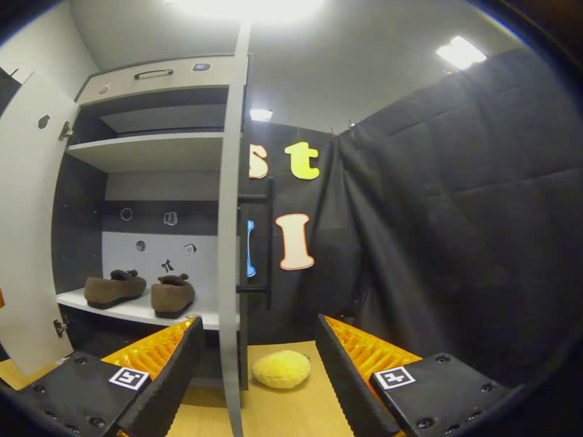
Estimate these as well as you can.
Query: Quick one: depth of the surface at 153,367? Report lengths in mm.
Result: Estimated at 68 mm.
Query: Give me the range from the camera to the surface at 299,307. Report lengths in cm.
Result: Looks like 112.3 cm.
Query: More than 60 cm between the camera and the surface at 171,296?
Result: No
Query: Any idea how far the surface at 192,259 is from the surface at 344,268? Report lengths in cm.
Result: Best guess: 76.6 cm.
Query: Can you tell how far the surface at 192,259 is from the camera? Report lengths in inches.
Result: Somewhere near 27.2 in.
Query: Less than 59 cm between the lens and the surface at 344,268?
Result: No
